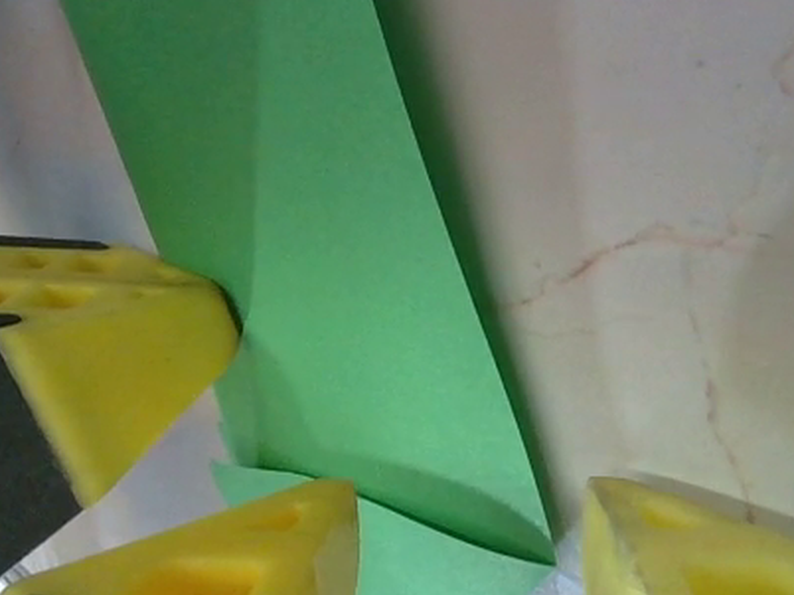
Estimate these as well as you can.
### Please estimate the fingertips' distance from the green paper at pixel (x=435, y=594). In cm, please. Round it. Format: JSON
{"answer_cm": 5}

